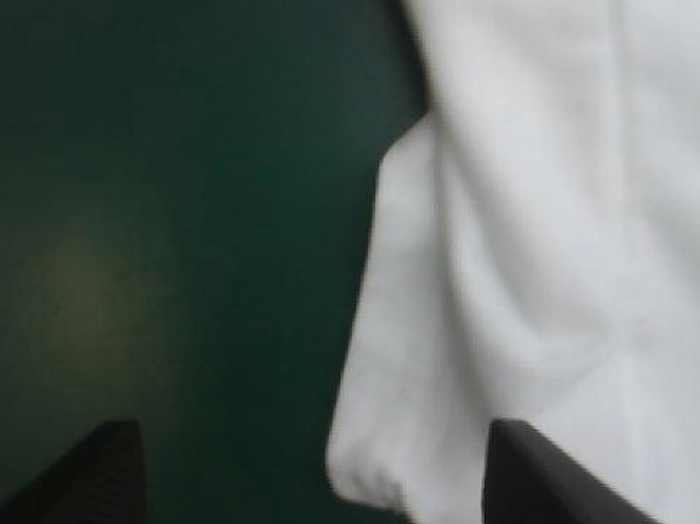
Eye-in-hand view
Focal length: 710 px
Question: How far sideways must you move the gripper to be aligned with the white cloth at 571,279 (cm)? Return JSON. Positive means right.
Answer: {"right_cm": 6.3}

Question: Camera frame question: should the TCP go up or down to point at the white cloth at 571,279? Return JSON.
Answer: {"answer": "up"}

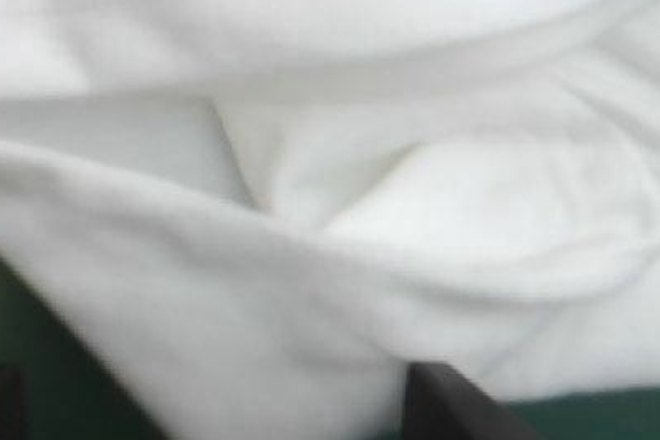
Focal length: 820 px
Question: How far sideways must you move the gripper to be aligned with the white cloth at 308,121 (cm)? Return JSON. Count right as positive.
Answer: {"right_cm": 1.4}

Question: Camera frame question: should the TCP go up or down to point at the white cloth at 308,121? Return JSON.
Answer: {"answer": "up"}

